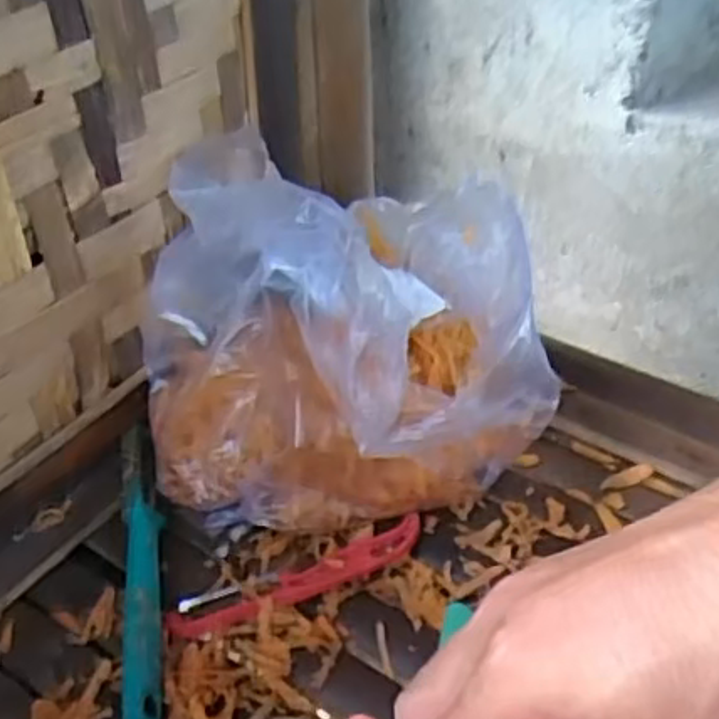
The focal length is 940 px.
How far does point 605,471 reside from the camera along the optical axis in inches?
20.88

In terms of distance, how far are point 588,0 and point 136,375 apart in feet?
2.063

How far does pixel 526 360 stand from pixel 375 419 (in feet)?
0.258

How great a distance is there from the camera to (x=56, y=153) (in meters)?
0.424

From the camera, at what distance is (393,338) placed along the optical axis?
45.1 cm

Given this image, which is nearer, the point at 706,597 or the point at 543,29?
the point at 706,597

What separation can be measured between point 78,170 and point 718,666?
1.124 feet

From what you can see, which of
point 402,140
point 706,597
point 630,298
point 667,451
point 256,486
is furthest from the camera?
point 402,140

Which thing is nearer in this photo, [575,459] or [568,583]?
[568,583]

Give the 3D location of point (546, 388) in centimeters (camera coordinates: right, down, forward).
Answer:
(9.2, 1.4, 46.7)

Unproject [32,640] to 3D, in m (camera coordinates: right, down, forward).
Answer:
(-0.155, 0.133, 0.447)

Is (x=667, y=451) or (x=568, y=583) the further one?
(x=667, y=451)

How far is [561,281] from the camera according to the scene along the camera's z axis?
1155 millimetres

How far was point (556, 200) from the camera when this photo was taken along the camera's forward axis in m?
1.076

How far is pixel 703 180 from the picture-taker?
932 mm

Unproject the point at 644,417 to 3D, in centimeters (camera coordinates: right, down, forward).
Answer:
(16.4, 3.3, 55.0)

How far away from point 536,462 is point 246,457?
0.546 ft

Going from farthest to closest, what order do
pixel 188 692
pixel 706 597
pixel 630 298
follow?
pixel 630 298
pixel 188 692
pixel 706 597

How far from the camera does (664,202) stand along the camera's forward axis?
0.979m

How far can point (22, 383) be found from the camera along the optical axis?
0.460 metres

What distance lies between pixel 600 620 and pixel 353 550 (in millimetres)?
239

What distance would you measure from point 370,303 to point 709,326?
73.2 cm

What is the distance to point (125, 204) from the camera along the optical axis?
469 mm
